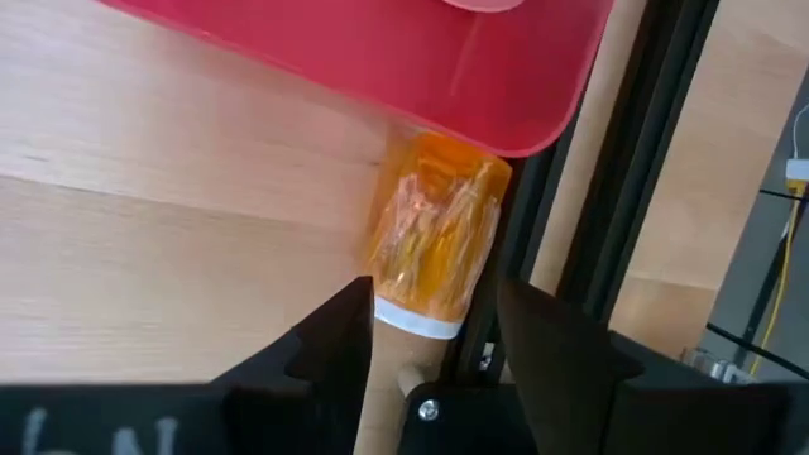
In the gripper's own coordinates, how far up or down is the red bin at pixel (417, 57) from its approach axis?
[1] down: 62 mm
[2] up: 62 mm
2
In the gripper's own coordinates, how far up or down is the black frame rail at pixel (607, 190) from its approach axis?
Up: 5 mm.
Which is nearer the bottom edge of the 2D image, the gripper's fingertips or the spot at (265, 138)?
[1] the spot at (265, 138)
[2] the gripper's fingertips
2
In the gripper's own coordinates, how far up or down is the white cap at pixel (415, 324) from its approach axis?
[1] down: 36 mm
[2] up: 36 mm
1
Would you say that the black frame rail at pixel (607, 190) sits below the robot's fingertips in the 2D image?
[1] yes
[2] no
2
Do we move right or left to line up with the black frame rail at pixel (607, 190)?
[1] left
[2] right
2
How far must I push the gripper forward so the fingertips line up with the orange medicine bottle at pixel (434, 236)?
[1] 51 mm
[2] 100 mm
1
